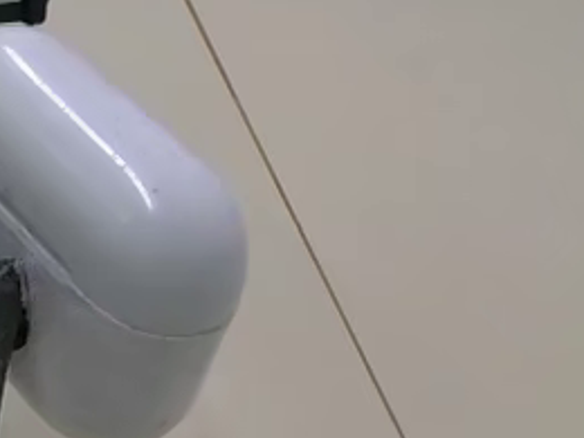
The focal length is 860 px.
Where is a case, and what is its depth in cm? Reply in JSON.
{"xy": [90, 227], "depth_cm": 9.5}
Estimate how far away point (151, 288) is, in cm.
9.4
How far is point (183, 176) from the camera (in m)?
0.099
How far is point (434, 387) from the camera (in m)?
0.366
